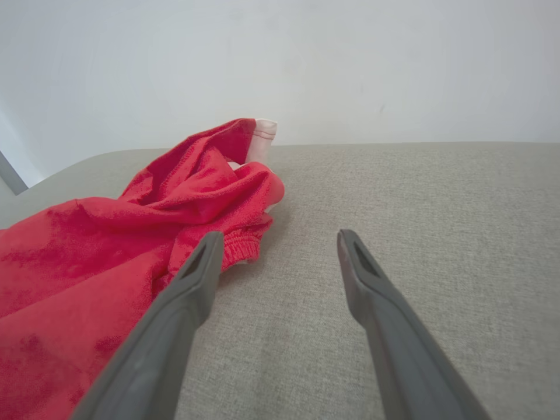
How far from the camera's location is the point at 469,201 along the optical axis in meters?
0.222

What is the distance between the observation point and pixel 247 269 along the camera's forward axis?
20.6 centimetres

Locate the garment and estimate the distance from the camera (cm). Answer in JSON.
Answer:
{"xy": [91, 250], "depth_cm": 20.9}

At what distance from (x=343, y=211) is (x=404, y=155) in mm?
136

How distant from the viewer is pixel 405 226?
0.692 feet

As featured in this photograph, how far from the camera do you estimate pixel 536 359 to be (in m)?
0.121

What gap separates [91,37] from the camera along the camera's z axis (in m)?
0.642

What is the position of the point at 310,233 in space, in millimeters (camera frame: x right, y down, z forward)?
(25, 18, 225)

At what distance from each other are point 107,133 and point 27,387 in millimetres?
776

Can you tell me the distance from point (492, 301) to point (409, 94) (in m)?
0.408

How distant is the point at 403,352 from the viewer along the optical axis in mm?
61

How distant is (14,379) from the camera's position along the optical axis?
0.135 metres

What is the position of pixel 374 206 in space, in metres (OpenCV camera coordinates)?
(0.081, -0.003, 0.240)

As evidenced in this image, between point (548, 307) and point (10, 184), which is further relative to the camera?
point (10, 184)

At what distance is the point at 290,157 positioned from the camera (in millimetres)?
368

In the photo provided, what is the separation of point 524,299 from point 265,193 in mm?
165

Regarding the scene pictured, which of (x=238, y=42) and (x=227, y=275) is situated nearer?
(x=227, y=275)

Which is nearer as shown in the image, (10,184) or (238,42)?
(238,42)
